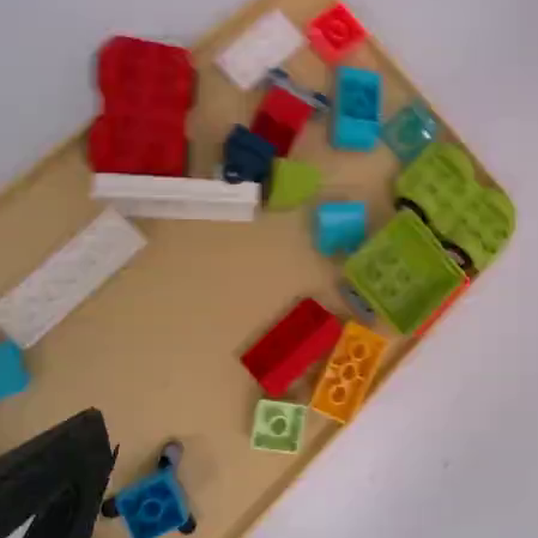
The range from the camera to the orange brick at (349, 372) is thirty-two centimetres.
